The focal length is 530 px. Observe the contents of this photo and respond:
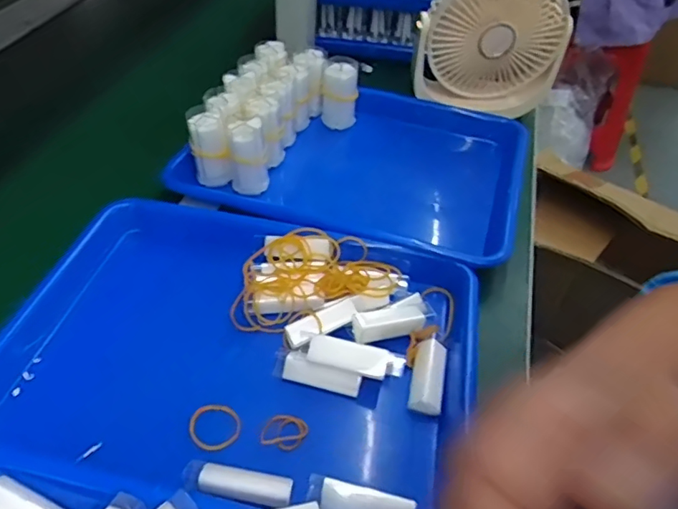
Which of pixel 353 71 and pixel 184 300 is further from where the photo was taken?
pixel 353 71

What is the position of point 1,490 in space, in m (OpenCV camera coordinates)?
(-0.193, 0.134, 0.295)

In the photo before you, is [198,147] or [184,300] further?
[198,147]

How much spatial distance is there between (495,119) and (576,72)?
3.677 feet

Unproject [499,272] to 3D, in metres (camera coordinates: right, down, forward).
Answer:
(0.143, 0.016, 0.484)

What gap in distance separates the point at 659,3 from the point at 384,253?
4.354 ft

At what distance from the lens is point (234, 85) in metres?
0.530

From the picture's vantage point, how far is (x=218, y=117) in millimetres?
494

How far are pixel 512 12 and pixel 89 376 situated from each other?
1.761 feet

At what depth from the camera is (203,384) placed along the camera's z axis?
15.45 inches

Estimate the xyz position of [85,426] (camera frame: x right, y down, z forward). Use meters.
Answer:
(-0.171, 0.116, 0.352)

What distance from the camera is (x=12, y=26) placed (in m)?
0.762

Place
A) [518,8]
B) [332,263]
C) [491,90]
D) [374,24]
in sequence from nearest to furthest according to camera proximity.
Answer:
[332,263] < [518,8] < [491,90] < [374,24]

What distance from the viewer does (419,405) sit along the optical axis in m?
0.372

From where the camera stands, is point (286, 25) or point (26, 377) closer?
point (26, 377)

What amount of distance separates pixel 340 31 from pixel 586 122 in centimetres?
109.6

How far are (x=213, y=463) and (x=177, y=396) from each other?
7.0 cm

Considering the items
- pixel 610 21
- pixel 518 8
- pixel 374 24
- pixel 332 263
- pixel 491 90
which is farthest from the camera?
pixel 610 21

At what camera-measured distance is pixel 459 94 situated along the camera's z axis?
642 mm

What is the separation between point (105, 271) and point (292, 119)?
24.8 cm

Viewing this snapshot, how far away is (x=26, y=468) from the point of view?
31.0 cm

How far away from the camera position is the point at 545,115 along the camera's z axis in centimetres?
152.3

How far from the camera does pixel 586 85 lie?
1587mm
